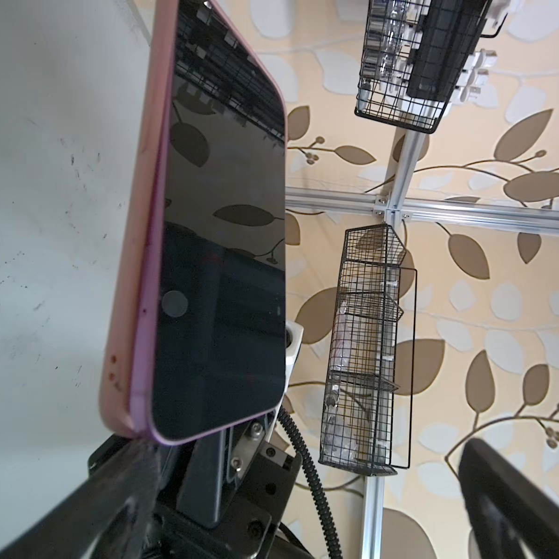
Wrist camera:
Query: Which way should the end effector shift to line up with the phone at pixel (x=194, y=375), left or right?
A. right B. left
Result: B
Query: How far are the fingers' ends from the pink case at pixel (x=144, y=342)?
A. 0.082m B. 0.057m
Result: B
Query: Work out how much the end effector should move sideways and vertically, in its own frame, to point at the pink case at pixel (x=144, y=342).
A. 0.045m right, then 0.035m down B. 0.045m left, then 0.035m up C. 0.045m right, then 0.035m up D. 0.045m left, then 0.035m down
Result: B
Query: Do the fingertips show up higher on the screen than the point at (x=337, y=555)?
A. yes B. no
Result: A
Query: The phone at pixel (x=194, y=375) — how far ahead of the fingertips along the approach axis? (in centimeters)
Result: 1.0cm.
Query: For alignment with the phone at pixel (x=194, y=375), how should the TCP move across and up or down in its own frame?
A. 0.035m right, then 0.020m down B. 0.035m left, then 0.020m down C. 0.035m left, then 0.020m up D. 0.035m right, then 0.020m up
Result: C
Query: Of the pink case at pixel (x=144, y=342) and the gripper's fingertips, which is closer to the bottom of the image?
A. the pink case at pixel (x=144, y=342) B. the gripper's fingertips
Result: B
